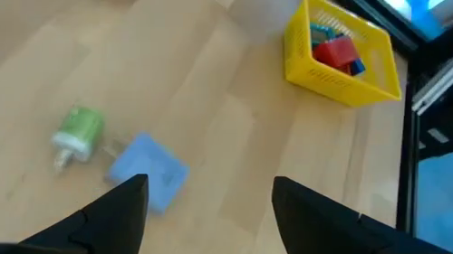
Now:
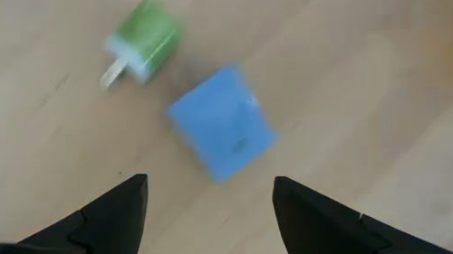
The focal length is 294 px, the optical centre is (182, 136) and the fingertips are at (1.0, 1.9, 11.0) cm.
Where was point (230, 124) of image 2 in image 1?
[157, 167]
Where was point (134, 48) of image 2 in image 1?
[75, 136]
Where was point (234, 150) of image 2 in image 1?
[164, 185]
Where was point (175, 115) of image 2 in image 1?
[116, 170]
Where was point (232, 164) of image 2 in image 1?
[166, 196]
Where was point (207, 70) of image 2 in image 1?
[129, 140]
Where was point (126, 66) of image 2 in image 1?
[72, 148]
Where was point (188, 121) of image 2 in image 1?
[127, 172]
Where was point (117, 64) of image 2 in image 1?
[64, 151]
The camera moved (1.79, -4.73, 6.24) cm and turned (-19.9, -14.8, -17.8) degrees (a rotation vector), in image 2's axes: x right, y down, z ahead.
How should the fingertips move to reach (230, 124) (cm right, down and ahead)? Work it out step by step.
In image 1: (157, 167)
Lens distortion: small
With the camera's turn undone = (157, 167) rotated by (19.9, 14.8, 17.8) degrees = (241, 67)
Parallax in y = 67 − 124 = -57 px
Pixels from centre = 67 − 136 = -69 px
Depth = (focal length × move down − pixels from centre × move ahead) / parallax = (294 × (-4.73) − (-69) × 6.24) / (-57) = (-1390.62 − (-430.56)) / (-57) = -960.06 / (-57) = 16.8 cm
Right of the camera = (x − centre x) × depth / focal length = (230 − 182) × 16.8 / 294 = 2.7 cm
Down from the camera = (y − centre y) × depth / focal length = (124 − 136) × 16.8 / 294 = -0.7 cm
From the fingertips = (right, down, depth) − fingertips = (2.7, -0.7, 16.8) − (1.0, 1.9, 11.0) = (1.7, -2.6, 5.8) cm
Between the fingers? no
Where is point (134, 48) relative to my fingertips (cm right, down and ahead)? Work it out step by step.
In image 1: (75, 136)
Lens distortion: small
With the camera's turn undone = (75, 136) rotated by (19.9, 14.8, 17.8) degrees = (171, 11)
Parallax in x = 171 − 134 = 37 px
Pixels from centre = 171 − 182 = -11 px
Depth = (focal length × move right − pixels from centre × move ahead) / parallax = (294 × 1.79 − (-11) × 6.24) / 37 = (526.26 − (-68.64)) / 37 = 594.9 / 37 = 16.1 cm
Right of the camera = (x − centre x) × depth / focal length = (134 − 182) × 16.1 / 294 = -2.6 cm
Down from the camera = (y − centre y) × depth / focal length = (48 − 136) × 16.1 / 294 = -4.8 cm
From the fingertips = (right, down, depth) − fingertips = (-2.6, -4.8, 16.1) − (1.0, 1.9, 11.0) = (-3.6, -6.7, 5.1) cm
Between the fingers? no
